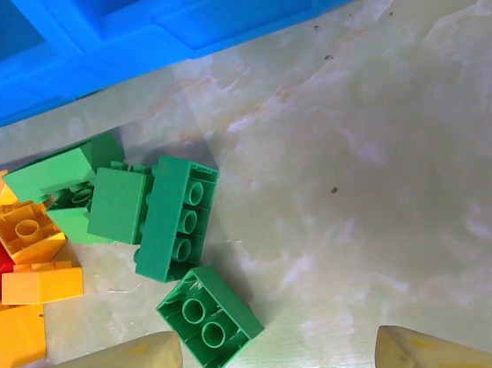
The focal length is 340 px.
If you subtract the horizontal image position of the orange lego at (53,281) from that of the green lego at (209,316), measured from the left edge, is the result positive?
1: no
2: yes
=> 2
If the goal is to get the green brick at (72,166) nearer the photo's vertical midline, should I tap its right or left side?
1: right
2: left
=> 2
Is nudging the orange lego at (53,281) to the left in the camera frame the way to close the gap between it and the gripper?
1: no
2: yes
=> 1
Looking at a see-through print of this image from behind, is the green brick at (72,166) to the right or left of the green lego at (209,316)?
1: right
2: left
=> 1
